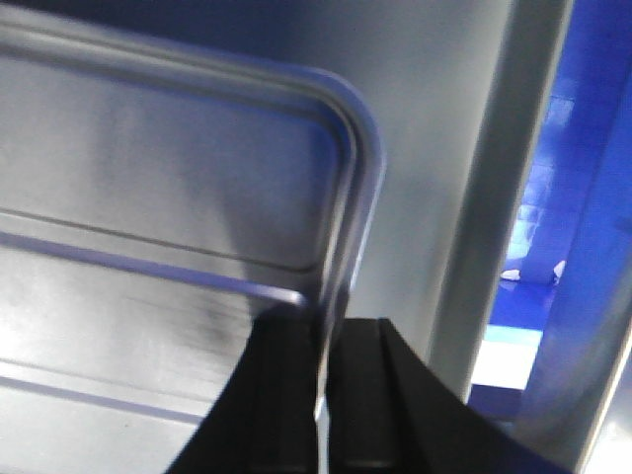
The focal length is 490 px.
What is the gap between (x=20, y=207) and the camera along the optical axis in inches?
4.77

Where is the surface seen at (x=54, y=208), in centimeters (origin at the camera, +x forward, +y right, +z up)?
(12.0, -6.4, 0.3)

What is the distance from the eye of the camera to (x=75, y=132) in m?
0.11

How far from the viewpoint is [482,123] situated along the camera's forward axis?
0.14 metres

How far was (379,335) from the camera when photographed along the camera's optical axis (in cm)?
10.2

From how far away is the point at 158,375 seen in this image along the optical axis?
0.480ft

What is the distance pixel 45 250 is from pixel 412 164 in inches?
4.17

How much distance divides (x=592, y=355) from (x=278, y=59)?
0.12 m

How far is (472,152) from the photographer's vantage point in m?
0.14

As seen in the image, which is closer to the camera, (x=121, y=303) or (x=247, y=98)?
(x=247, y=98)

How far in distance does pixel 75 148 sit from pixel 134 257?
3.5 centimetres

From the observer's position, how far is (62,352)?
0.15 m

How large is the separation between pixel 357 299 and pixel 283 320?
2.01 inches

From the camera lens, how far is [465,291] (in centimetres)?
15.1

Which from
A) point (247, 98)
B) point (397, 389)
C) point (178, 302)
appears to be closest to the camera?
point (397, 389)

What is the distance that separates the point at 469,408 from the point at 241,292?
0.205ft

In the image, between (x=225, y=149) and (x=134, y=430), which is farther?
(x=134, y=430)

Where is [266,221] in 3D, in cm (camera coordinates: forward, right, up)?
(11.4, -1.2, 0.0)

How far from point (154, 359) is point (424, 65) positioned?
11.5 cm

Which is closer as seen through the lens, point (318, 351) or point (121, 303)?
point (318, 351)

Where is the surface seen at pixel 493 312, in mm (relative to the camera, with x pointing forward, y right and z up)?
(159, 57, -30)

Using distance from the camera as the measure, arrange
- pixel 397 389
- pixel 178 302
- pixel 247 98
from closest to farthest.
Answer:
pixel 397 389
pixel 247 98
pixel 178 302

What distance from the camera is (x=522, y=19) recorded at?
0.429 feet
